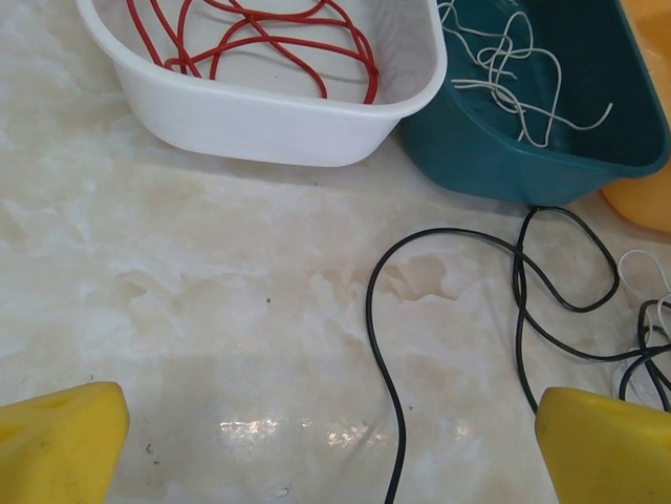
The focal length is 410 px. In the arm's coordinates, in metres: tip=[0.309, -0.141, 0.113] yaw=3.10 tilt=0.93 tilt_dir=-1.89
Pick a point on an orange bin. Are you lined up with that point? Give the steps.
Orange bin: pixel (642, 200)
Where the gripper would land if lowered vertically: (252, 422)
Offset right in the image ≈ 0.250 m
Offset up in the image ≈ 0.147 m
Image right, in the arm's axes = (cos(yaw), sin(yaw)) = (cos(3.10), sin(3.10)) = (-0.999, 0.042)
Image up, in the arm's axes = (-sin(yaw), cos(yaw)) = (-0.042, -0.999)
Move = offset right * image right + offset up * image up = 0.250 * (-0.999, 0.042) + 0.147 * (-0.042, -0.999) = (-0.256, -0.136) m
Goal = tip + move = (0.309, -0.141) + (-0.256, -0.136) = (0.053, -0.277) m
Length of the move = sqrt((-0.256)^2 + (-0.136)^2) = 0.290 m
Lined up (within 0.02 m)? 0.290 >= 0.02, so no
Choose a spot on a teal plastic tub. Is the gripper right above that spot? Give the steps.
Teal plastic tub: pixel (459, 141)
Where the gripper would land if lowered vertically: (252, 422)
Offset right in the image ≈ 0.085 m
Offset up in the image ≈ 0.135 m
Image right, in the arm's axes = (cos(yaw), sin(yaw)) = (cos(3.10), sin(3.10)) = (-0.999, 0.042)
Image up, in the arm's axes = (-sin(yaw), cos(yaw)) = (-0.042, -0.999)
Move = offset right * image right + offset up * image up = 0.085 * (-0.999, 0.042) + 0.135 * (-0.042, -0.999) = (-0.091, -0.131) m
Goal = tip + move = (0.309, -0.141) + (-0.091, -0.131) = (0.218, -0.272) m
Length of the move = sqrt((-0.091)^2 + (-0.131)^2) = 0.160 m
Lined up (within 0.02 m)? 0.160 >= 0.02, so no
